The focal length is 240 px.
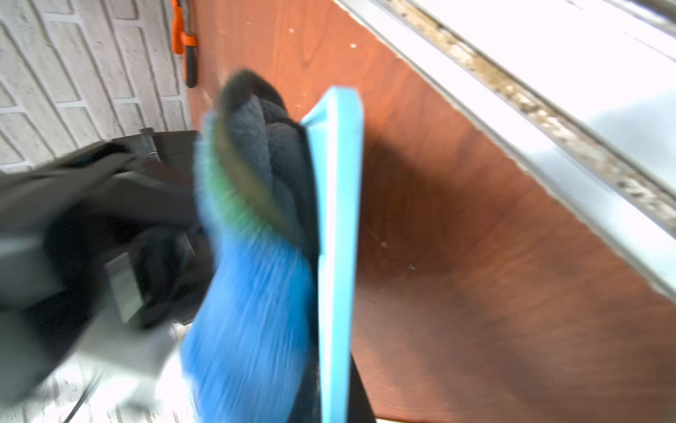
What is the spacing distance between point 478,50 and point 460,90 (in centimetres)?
1.5

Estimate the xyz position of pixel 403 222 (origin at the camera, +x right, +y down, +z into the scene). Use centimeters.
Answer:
(4.7, 0.3, 15.7)

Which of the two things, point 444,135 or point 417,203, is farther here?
point 417,203

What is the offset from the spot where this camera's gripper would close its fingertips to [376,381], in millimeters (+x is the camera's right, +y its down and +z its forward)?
(47, 111, 156)

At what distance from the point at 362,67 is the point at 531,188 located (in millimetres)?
112

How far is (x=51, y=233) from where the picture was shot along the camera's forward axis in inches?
3.22

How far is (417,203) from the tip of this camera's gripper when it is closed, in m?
0.09

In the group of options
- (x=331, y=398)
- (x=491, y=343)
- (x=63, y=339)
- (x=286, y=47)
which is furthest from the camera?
(x=286, y=47)

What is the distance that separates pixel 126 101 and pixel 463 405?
2.523ft

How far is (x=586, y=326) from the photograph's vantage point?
0.10 m

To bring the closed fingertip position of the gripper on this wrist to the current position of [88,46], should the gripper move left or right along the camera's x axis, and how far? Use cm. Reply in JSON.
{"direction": "left", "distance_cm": 45.9}

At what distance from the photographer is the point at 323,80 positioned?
18.0 centimetres

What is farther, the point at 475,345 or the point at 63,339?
the point at 475,345

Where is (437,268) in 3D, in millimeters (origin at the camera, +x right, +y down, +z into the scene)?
(65, 29, 147)

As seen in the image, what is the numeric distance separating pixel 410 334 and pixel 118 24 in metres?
0.68

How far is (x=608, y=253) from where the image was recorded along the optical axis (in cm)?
8.6

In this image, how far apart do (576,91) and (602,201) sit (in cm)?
3.7

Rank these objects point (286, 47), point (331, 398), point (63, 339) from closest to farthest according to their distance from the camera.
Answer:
point (331, 398) < point (63, 339) < point (286, 47)

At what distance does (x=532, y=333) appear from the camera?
11.4 cm

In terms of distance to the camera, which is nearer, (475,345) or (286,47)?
(475,345)

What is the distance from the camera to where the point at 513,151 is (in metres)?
0.10

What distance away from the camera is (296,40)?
0.19 metres

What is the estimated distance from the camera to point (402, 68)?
0.13 m

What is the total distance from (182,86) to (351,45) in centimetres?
60.4

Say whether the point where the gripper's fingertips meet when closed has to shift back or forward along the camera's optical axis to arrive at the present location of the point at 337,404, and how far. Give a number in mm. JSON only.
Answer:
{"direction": "back", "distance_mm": 36}

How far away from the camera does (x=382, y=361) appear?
23.1 cm

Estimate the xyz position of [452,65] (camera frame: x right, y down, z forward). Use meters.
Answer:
(0.055, -0.065, 0.108)
